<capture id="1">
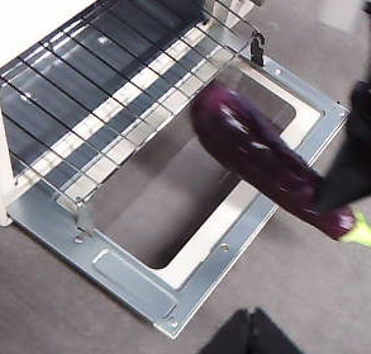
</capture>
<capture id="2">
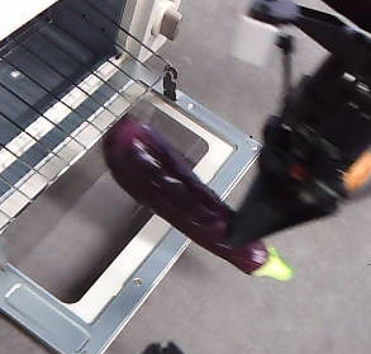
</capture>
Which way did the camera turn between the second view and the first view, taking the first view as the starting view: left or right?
Right.
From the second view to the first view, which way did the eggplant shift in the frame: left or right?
Right.
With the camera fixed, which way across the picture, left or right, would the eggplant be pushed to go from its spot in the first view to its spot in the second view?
Left.
